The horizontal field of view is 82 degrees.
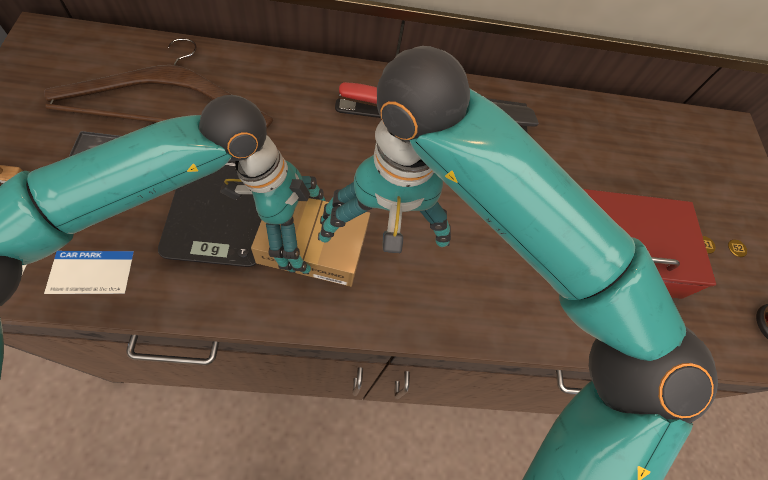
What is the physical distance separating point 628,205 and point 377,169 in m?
0.62

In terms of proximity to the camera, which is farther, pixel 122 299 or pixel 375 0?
pixel 375 0

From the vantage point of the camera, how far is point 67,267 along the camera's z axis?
2.400 feet

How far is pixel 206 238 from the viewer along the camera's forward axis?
0.77m

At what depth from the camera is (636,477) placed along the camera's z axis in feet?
1.12

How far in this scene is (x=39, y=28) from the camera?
0.94 metres

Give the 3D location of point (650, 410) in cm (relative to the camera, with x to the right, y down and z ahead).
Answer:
(20.6, 13.2, 34.5)

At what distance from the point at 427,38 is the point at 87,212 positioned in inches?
30.90

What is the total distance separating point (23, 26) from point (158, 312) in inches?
28.60

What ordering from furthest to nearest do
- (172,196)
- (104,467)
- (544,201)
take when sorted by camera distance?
(104,467), (172,196), (544,201)

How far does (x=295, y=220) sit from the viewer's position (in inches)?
27.44

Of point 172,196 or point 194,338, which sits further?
point 172,196

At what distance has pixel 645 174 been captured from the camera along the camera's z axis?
3.193 ft

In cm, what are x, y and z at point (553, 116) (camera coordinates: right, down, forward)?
(38.6, -28.1, 101.5)

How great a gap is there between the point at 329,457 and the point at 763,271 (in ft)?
4.19

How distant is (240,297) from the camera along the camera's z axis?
0.75 metres

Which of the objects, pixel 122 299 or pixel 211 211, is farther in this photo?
pixel 211 211

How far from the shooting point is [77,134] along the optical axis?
0.84m

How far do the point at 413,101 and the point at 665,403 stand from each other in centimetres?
29.4

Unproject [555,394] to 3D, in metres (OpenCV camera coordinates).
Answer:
(0.432, 0.389, 1.122)

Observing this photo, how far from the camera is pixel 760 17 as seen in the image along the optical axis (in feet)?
2.98

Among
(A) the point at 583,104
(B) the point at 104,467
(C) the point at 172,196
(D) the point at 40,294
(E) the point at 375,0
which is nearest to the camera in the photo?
(D) the point at 40,294

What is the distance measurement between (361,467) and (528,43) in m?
1.33
